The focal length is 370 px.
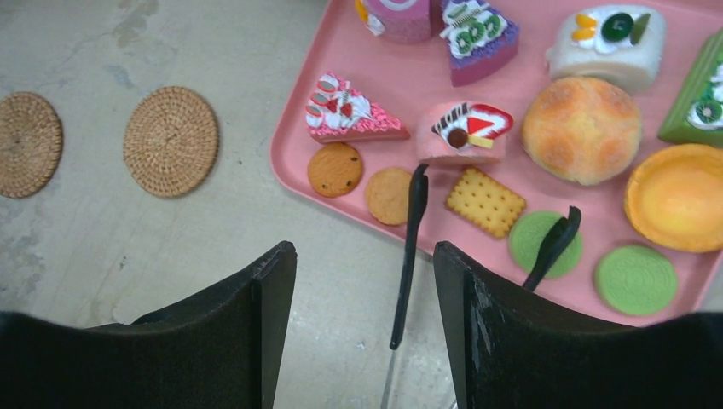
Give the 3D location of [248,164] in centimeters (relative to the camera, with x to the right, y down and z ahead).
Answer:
(-10.1, -3.9, 31.1)

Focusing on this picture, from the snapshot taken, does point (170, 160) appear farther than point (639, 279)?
Yes

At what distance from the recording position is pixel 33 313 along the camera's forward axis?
1.184 ft

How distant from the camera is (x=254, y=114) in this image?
31.2cm

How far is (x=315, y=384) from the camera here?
28.9cm

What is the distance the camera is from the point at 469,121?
0.706 ft

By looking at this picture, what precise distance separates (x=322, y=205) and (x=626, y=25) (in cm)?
22.1

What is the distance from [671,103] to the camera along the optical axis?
0.237m

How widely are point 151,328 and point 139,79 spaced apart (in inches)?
14.26

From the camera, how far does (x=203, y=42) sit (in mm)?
328

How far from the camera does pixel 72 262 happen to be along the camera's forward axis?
0.352 metres

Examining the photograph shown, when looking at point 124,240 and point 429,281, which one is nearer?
point 429,281

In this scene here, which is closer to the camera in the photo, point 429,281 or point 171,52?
point 429,281

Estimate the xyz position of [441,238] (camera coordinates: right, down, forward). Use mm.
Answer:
(52, 20, 267)

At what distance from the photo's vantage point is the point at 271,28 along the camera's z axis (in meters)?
0.312

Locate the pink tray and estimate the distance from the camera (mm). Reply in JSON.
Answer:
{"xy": [418, 82], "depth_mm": 278}

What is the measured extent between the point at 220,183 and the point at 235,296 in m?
0.254

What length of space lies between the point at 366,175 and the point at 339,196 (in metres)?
0.026

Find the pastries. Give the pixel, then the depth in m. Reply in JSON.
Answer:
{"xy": [581, 129], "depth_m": 0.215}
